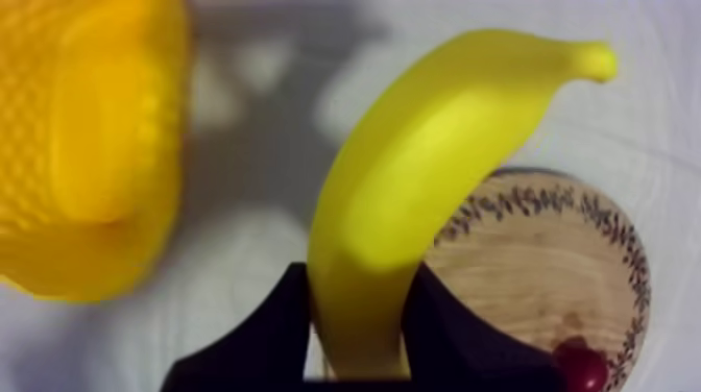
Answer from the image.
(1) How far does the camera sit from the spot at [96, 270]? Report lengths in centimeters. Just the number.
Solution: 23.6
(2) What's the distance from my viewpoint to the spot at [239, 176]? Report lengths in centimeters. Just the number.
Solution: 30.3
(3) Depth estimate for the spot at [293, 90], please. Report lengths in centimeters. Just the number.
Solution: 29.5
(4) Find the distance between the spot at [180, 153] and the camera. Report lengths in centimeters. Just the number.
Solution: 29.6
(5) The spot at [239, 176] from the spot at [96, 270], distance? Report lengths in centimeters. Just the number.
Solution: 13.1
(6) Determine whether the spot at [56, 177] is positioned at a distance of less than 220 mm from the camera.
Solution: No
